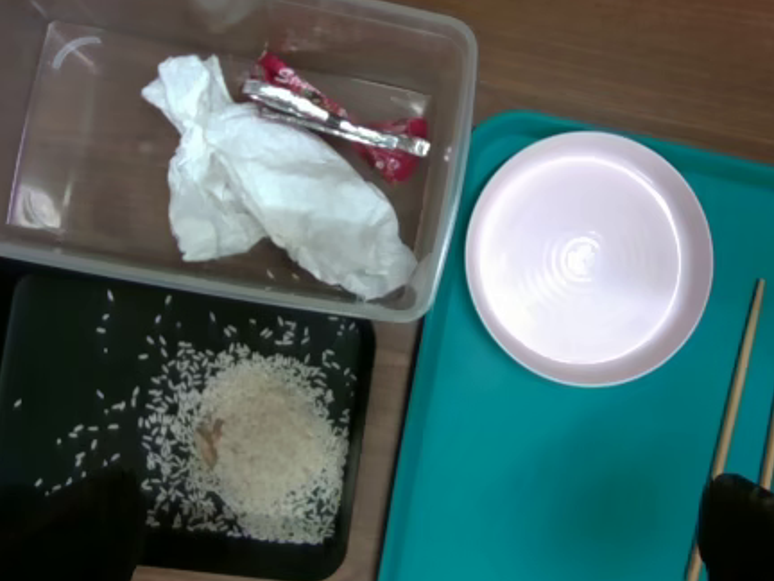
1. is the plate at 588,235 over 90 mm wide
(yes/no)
Yes.
